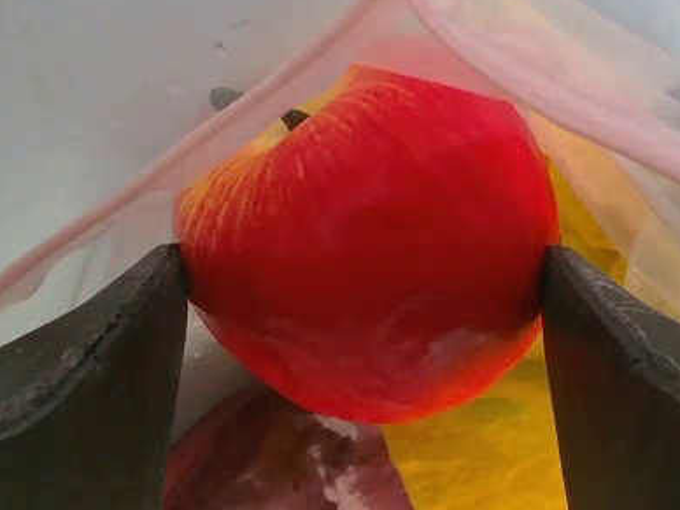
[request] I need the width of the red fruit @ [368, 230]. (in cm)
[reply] 6.7 cm
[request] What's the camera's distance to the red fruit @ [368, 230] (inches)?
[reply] 4.9 in
